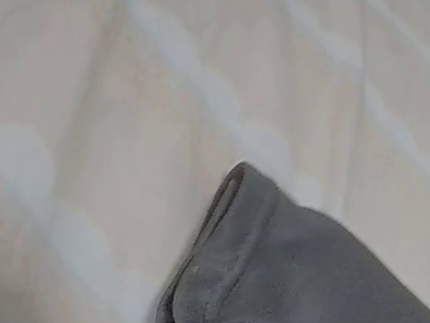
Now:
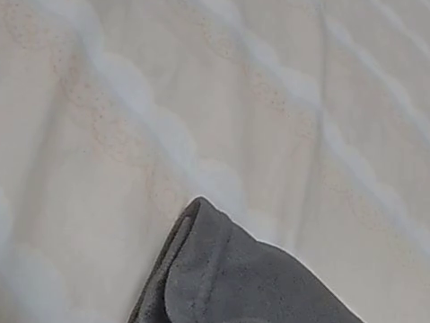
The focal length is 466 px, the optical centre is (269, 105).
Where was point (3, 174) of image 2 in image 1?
[43, 126]
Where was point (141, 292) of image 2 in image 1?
[186, 257]
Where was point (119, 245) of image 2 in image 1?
[167, 203]
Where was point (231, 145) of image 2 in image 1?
[276, 105]
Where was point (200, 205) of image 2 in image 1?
[244, 170]
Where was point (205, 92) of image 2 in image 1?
[248, 50]
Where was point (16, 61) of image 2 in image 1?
[55, 11]
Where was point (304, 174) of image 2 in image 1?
[349, 138]
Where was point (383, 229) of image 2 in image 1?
[426, 197]
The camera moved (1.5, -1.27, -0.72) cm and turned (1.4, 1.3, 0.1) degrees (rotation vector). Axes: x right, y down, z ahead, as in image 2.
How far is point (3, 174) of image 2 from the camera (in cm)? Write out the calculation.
In image 1: (43, 126)
Lens distortion: too large to triangulate
Depth by eye ≈ 13.5 cm
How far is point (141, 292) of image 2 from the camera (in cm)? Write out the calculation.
In image 1: (186, 257)
Lens distortion: too large to triangulate
Depth by eye ≈ 14.7 cm
